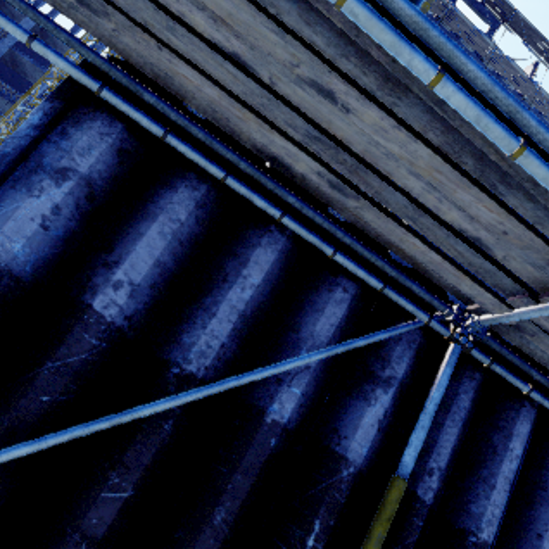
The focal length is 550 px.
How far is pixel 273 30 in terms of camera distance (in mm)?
2073

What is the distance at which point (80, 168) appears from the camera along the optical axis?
9.46ft

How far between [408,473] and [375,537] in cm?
36

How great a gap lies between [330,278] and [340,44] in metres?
1.52

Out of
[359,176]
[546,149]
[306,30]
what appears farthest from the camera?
[359,176]

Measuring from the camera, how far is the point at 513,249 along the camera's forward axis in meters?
2.43

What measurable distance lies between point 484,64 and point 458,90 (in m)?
39.3

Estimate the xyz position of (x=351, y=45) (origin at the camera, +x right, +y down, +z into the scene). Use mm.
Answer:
(280, -804, 1923)

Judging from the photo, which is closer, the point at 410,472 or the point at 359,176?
the point at 359,176

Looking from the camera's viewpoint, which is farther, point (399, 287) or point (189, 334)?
point (399, 287)

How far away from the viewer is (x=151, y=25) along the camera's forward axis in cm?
246

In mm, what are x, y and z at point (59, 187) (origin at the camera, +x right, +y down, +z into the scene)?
(-982, -414, 2841)

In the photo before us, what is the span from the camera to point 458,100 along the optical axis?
63.3 inches

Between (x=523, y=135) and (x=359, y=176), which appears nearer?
(x=523, y=135)

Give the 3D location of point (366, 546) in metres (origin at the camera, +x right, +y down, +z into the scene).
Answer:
(0.49, 1.40, 2.79)

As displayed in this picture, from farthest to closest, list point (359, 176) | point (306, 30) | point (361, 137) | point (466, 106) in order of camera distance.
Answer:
point (359, 176) → point (361, 137) → point (306, 30) → point (466, 106)

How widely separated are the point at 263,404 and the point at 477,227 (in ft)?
4.69

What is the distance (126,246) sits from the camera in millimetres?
2914

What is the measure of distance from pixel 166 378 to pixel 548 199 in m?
1.95

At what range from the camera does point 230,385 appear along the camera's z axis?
2812mm

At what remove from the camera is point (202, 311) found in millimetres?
2973

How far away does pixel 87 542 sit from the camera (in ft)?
8.49

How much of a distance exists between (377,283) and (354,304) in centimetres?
21
